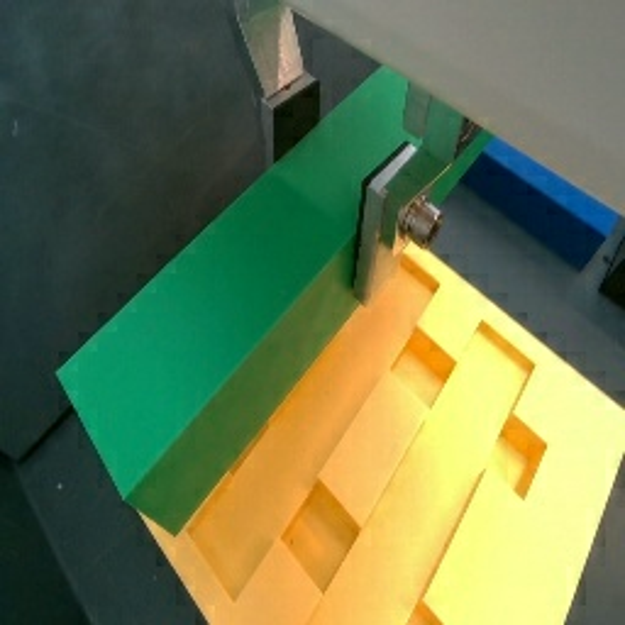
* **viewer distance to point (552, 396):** 9.4 inches
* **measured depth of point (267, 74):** 5.2 inches
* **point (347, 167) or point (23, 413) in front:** Point (347, 167)
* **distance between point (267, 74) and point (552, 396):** 8.8 inches
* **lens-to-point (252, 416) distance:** 4.9 inches
